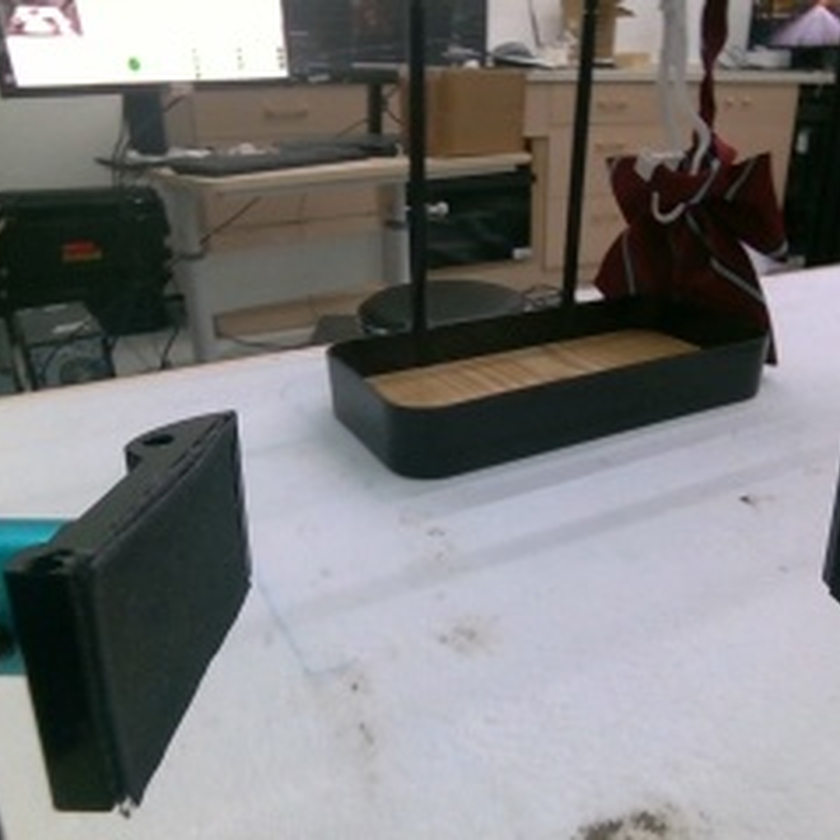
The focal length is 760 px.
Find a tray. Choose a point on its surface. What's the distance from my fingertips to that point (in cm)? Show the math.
Where the fingertips would meet: pixel (527, 470), depth ≈ 11.4 cm
Tray: pixel (579, 386), depth ≈ 31.1 cm
Ahead = object depth - fingertip depth = 31.1 - 11.4 = 19.7 cm
Right of the fingertips ≈ 3.8 cm
Down from the fingertips ≈ -2.1 cm
Total distance = sqrt(ahead^2 + right^2 + down^2) = sqrt(19.7^2 + 3.8^2 + (-2.1)^2) = 20.2 cm
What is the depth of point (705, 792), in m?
0.163
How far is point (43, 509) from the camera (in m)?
0.279
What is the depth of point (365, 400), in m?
0.307
